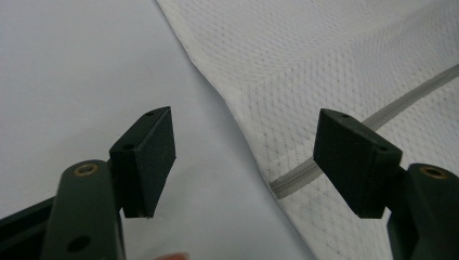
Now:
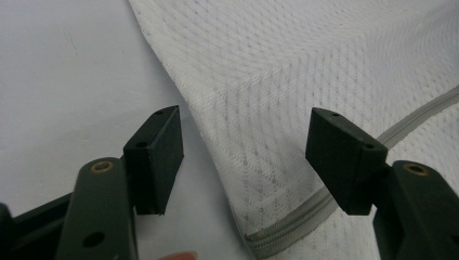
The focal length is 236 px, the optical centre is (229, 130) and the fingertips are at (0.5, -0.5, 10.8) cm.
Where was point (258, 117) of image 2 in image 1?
[272, 106]
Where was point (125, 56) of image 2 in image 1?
[180, 76]
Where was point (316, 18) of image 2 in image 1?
[313, 33]
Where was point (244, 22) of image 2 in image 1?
[257, 44]
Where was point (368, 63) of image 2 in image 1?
[354, 61]
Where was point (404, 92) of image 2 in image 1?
[393, 81]
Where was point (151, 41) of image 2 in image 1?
[196, 64]
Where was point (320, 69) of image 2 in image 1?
[316, 70]
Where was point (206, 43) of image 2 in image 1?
[232, 62]
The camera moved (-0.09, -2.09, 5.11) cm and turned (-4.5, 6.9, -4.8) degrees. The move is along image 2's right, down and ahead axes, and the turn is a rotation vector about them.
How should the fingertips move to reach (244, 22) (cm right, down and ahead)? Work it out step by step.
Same point in image 1: (257, 44)
Lens distortion: small
Corrected for the turn = (257, 44) rotated by (4.5, -6.9, 4.8) degrees = (237, 25)
Disparity in x = 237 − 244 = -7 px, too small to triangulate
Estimated depth ≈ 14.6 cm
Right of the camera = (x − centre x) × depth / focal length = (244 − 229) × 14.6 / 236 = 0.9 cm
Down from the camera = (y − centre y) × depth / focal length = (22 − 130) × 14.6 / 236 = -6.7 cm
Offset = (right, down, depth) − fingertips = (0.9, -6.7, 14.6) − (0.5, -0.5, 10.8) = (0.4, -6.2, 3.8) cm
Between the fingers? no
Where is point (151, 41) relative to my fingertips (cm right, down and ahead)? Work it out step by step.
Same point in image 1: (196, 64)
Lens distortion: small
Corrected for the turn = (196, 64) rotated by (4.5, -6.9, 4.8) degrees = (172, 38)
Disparity in x = 172 − 151 = 21 px
Pixels from centre = 172 − 229 = -57 px
Depth = (focal length × move right − pixels from centre × move ahead) / disparity = (236 × (-0.09) − (-57) × 5.11) / 21 = (-21.24 − (-291.27)) / 21 = 270.03 / 21 = 12.9 cm
Right of the camera = (x − centre x) × depth / focal length = (151 − 229) × 12.9 / 236 = -4.3 cm
Down from the camera = (y − centre y) × depth / focal length = (41 − 130) × 12.9 / 236 = -4.9 cm
Offset = (right, down, depth) − fingertips = (-4.3, -4.9, 12.9) − (0.5, -0.5, 10.8) = (-4.8, -4.4, 2.1) cm
Between the fingers? no
